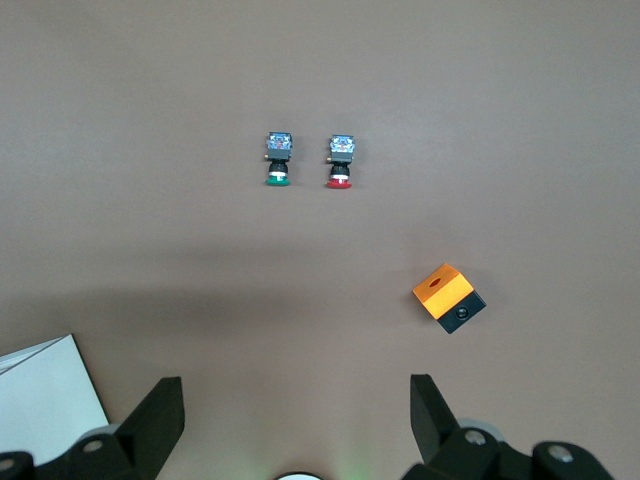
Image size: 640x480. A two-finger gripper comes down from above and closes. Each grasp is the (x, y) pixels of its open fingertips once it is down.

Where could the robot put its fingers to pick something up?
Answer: [[426, 317], [472, 280]]

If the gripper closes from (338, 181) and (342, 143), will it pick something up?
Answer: No

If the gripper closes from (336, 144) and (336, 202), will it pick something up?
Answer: No

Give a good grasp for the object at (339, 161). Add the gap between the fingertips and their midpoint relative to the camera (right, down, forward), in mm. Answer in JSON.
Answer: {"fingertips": [[321, 160], [357, 164]], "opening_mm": 58, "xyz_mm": [27, -124, 609]}

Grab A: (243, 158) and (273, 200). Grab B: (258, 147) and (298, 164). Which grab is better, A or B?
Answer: B

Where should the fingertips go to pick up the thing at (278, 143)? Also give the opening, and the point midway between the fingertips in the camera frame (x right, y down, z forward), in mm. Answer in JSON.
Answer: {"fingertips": [[260, 157], [297, 160]], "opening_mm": 58, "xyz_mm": [-68, -130, 609]}

